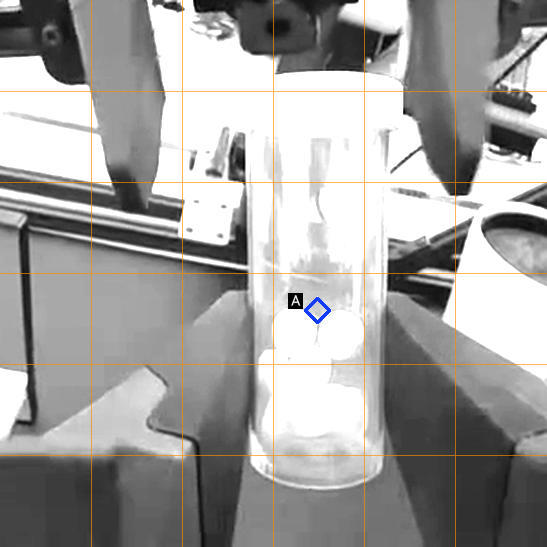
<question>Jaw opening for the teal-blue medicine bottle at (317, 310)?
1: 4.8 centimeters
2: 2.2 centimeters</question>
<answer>2</answer>
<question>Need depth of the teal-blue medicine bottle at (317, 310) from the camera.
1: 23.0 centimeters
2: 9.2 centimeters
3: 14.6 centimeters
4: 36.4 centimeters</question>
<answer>2</answer>
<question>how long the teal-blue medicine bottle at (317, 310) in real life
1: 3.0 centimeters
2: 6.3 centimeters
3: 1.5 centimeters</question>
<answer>2</answer>
